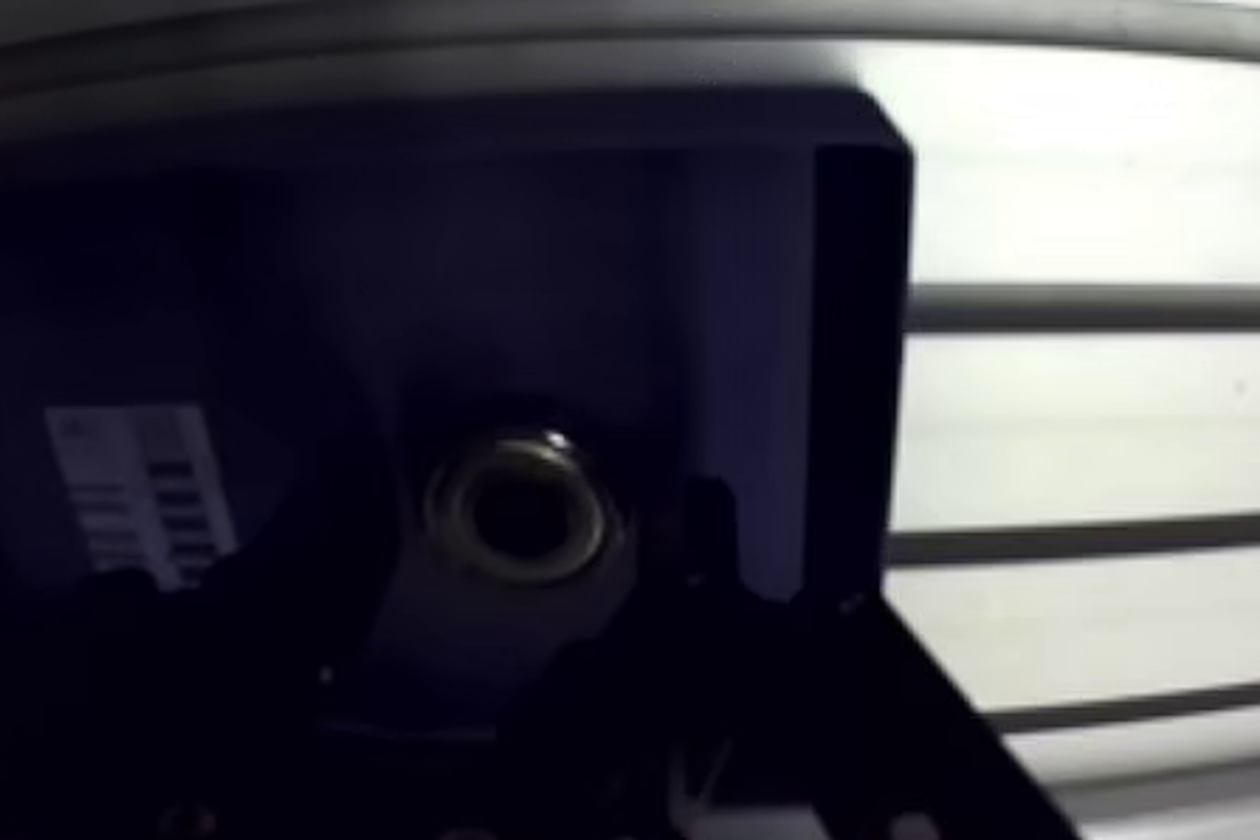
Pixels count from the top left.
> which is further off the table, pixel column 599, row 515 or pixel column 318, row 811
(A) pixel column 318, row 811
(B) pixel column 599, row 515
(A) pixel column 318, row 811
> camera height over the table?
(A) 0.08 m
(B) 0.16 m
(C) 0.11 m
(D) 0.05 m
(B) 0.16 m
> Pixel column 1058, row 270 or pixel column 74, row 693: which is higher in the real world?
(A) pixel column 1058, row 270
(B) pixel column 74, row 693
(B) pixel column 74, row 693
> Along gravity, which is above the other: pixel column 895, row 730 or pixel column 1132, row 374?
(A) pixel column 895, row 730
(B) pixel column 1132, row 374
(A) pixel column 895, row 730
